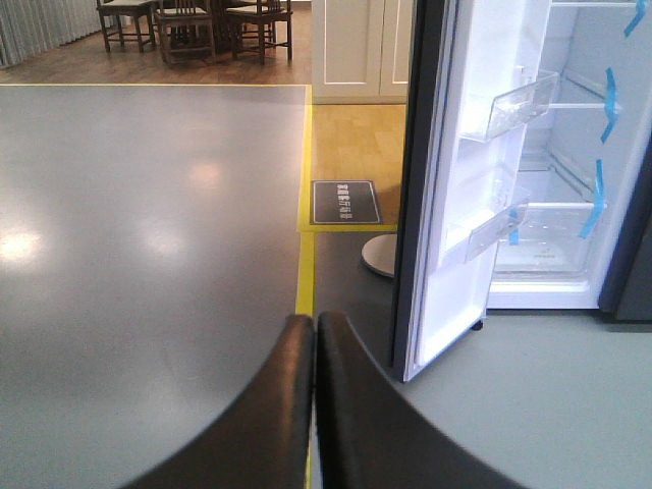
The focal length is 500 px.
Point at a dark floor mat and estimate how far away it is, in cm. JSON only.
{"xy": [345, 200], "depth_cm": 225.6}
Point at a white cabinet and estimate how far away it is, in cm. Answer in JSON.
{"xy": [362, 46], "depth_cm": 363.1}
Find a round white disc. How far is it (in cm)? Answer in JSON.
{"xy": [379, 256], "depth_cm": 178.1}
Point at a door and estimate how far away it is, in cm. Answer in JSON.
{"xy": [448, 183], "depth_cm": 98.9}
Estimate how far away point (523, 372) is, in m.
1.334
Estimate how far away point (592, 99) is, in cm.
148.2
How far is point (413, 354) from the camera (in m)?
1.221
